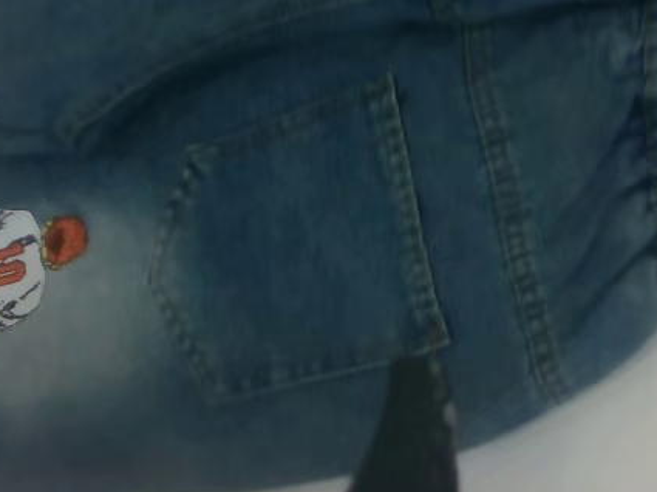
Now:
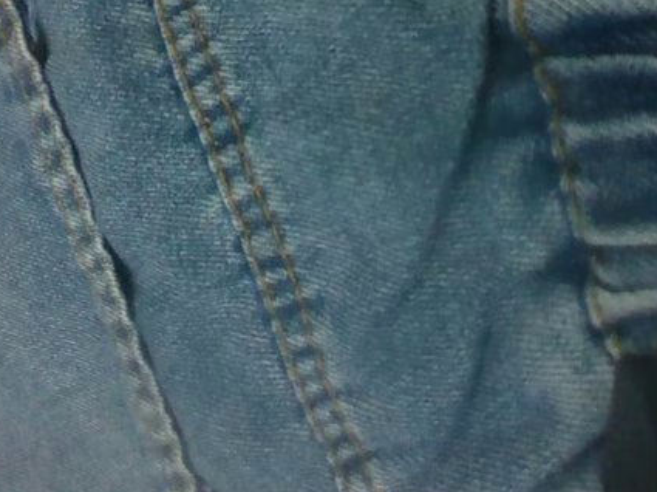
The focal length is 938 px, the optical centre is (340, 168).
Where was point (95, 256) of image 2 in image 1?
[406, 193]
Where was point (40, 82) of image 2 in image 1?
[398, 113]
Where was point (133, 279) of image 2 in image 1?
[427, 205]
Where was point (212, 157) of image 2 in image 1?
[487, 150]
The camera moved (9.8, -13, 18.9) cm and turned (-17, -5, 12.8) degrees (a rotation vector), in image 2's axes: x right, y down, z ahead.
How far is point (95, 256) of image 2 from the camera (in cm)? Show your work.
Same point in image 1: (406, 193)
Lens distortion: small
With the camera's turn undone = (406, 193) rotated by (17, 5, -12.8) degrees = (465, -117)
Parallax in y = -117 − 256 = -373 px
Pixels from centre = -117 − 168 = -285 px
Depth = (focal length × move down − pixels from centre × move ahead) ÷ parallax = (938 × (-13) − (-285) × 18.9) ÷ (-373) = (-12194 − (-5386.5)) ÷ (-373) = -6807.5 ÷ (-373) = 18.3 cm
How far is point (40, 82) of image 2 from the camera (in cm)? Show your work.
Same point in image 1: (398, 113)
Lens distortion: small
With the camera's turn undone = (398, 113) rotated by (17, 5, -12.8) degrees = (440, -202)
Parallax in x = 440 − 40 = 400 px
Pixels from centre = 440 − 340 = 100 px
Depth = (focal length × move right − pixels from centre × move ahead) ÷ parallax = (938 × 9.8 − 100 × 18.9) ÷ 400 = (9192.4 − 1890) ÷ 400 = 7302.4 ÷ 400 = 18.3 cm
